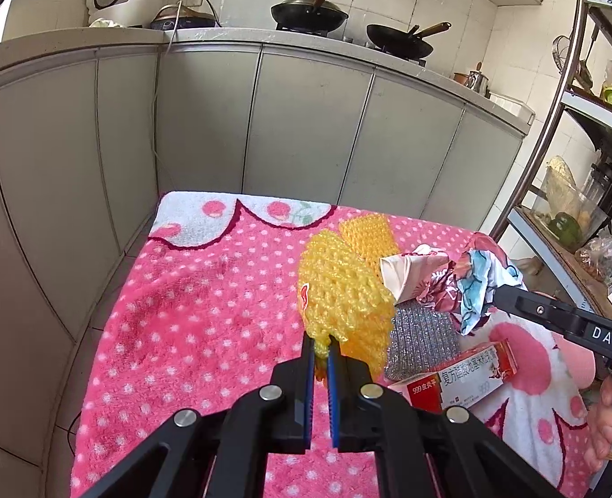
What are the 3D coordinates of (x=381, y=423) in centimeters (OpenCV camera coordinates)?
(2.0, 4.7, 6.2)

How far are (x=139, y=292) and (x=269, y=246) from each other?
0.145 metres

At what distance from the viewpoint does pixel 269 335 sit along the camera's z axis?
0.702 feet

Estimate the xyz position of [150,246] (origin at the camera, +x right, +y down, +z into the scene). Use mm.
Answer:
(-161, -5, 254)

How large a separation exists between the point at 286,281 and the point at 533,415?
0.978 ft

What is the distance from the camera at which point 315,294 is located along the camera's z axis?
0.377 feet

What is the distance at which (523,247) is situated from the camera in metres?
0.921

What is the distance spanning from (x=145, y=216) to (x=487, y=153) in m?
1.464

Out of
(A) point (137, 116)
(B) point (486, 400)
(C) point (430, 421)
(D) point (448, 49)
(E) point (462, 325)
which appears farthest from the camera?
(D) point (448, 49)

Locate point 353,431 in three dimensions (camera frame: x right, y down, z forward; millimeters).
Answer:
(12, 49, 62)

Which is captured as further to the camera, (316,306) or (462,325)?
(462,325)

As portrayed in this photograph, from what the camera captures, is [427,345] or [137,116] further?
[137,116]

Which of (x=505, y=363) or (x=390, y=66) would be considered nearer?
(x=505, y=363)

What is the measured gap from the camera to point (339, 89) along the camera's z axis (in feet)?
2.785

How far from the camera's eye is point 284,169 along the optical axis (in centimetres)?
104.0

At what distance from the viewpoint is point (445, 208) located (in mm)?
1164

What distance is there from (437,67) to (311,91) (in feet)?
3.086

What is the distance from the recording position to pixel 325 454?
144 mm

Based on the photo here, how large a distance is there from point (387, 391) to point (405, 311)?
193mm

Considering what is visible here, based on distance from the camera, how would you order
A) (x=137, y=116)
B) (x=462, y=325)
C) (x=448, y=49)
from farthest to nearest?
(x=448, y=49)
(x=137, y=116)
(x=462, y=325)

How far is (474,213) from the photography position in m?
1.176

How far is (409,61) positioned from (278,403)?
1.358 meters

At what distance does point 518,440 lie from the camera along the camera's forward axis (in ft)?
0.487
